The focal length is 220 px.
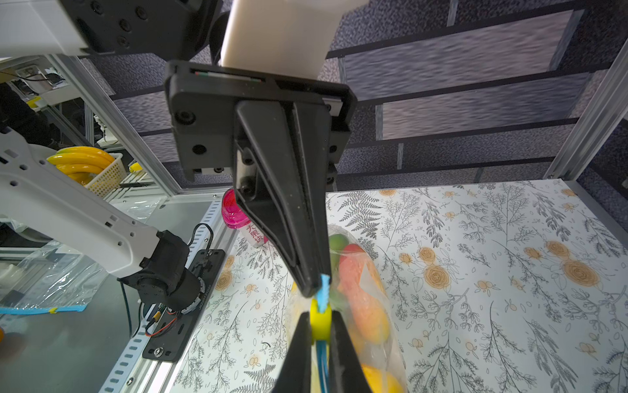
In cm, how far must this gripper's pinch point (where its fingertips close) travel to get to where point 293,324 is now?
11.3

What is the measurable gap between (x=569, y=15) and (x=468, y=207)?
30.8 centimetres

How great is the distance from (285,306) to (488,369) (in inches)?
11.67

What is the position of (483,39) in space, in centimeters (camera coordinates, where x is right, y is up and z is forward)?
(27.2, 24.2, 35.9)

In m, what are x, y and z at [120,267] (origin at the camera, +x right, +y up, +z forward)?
(-0.275, -0.090, 0.306)

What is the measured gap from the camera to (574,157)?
45.4cm

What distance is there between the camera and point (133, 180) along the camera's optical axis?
805 millimetres

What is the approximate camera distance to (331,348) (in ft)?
0.255

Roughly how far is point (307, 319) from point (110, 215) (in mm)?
342

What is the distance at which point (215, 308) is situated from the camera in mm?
410

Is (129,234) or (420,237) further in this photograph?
(420,237)

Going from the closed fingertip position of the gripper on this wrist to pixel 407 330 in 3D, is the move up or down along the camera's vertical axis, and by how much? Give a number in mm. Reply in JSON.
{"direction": "down", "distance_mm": 134}

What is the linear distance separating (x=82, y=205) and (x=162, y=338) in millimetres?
248

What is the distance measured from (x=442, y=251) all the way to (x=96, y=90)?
801 millimetres

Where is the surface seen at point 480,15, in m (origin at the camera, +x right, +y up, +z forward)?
(0.253, 0.264, 0.339)

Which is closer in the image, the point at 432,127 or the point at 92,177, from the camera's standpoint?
the point at 432,127

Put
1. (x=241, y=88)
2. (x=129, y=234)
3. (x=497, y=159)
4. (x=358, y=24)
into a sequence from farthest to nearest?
(x=497, y=159), (x=358, y=24), (x=129, y=234), (x=241, y=88)

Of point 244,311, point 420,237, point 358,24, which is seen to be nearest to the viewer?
point 358,24

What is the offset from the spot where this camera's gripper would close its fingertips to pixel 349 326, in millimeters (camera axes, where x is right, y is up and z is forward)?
(17, -13, 22)

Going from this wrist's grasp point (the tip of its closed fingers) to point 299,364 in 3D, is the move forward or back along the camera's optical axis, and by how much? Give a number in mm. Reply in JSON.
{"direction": "back", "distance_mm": 30}

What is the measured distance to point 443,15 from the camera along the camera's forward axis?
0.345 metres

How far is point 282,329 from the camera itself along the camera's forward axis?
362mm

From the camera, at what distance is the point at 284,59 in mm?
108

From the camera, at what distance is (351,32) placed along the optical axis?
1.218 feet

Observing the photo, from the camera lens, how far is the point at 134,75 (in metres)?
0.473

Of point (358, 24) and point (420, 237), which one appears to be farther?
point (420, 237)

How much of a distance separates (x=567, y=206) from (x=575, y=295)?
180 mm
